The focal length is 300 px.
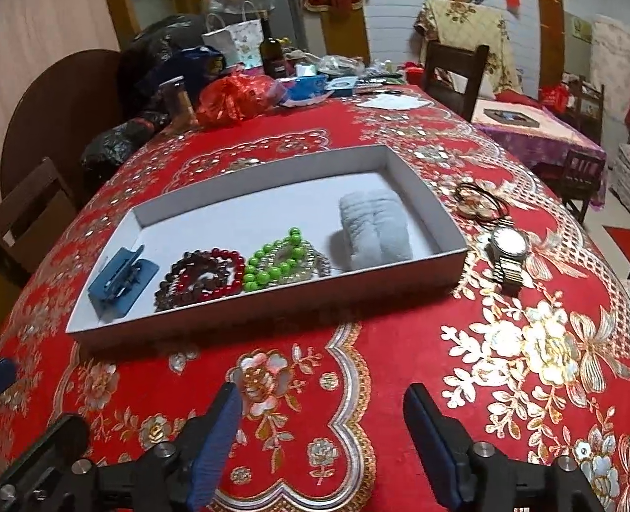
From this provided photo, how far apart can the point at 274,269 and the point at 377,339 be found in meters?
0.09

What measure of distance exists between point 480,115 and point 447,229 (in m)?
1.88

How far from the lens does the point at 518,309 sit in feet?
0.61

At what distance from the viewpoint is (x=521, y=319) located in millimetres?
180

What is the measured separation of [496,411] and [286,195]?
0.30m

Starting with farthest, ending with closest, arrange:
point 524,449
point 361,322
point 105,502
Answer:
point 361,322 > point 524,449 > point 105,502

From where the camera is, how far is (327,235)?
0.912 ft

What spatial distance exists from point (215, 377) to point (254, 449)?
6.0 cm

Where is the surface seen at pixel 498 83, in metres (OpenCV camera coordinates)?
(1.674, -1.734, 2.166)

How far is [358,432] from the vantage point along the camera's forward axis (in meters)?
0.14

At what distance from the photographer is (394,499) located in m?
0.11

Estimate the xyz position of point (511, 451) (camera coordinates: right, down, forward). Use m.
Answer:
(0.110, 0.101, 0.116)

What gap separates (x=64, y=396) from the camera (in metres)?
0.19

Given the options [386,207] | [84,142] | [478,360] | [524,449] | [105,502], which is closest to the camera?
[105,502]

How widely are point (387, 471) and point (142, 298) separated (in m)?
0.26

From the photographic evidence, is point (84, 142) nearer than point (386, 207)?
No

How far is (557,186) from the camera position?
50.42 inches

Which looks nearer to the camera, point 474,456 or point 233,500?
point 474,456

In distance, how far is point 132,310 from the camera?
25.0 centimetres

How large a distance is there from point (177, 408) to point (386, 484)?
5.59 inches

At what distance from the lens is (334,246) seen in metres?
0.26

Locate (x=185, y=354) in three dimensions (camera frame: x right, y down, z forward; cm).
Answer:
(-9.8, 7.0, 20.5)

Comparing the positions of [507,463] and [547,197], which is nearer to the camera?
[507,463]
